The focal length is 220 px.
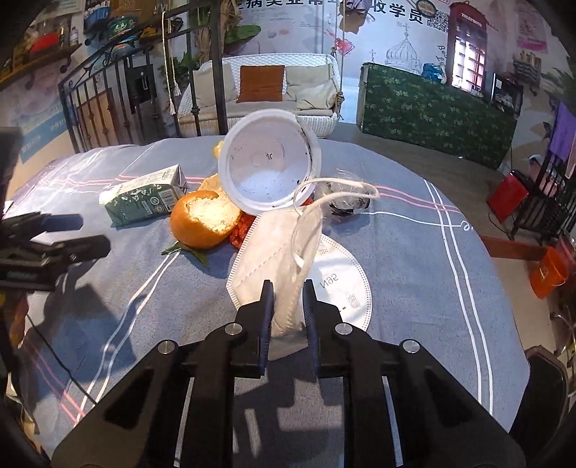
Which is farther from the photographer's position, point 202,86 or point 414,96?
point 414,96

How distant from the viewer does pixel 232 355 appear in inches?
2.54

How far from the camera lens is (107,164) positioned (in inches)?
16.62

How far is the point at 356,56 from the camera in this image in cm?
168.3

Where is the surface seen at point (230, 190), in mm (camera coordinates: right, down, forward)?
(-45, -33, 163)

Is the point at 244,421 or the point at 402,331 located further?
the point at 402,331

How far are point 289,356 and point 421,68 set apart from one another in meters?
2.748

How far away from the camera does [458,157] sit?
173.2cm

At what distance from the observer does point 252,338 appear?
0.237 feet

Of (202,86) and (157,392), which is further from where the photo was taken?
(202,86)

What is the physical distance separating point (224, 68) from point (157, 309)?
190.2 centimetres

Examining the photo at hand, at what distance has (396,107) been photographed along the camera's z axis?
5.386ft

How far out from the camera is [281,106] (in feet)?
4.297

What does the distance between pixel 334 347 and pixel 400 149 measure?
2.026 m

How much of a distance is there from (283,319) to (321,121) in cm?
126.2

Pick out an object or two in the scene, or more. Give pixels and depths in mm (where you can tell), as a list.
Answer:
- red bin (507, 194)
- cup (270, 162): 172 mm
- orange bucket (549, 270)
- blue-grey tablecloth (414, 252): 206 mm
- white face mask (280, 259)
- clear crumpled wrapper (345, 201)

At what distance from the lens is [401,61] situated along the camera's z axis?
5.213ft

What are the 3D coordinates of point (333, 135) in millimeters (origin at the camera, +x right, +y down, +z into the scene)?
(398, -899, 1862)
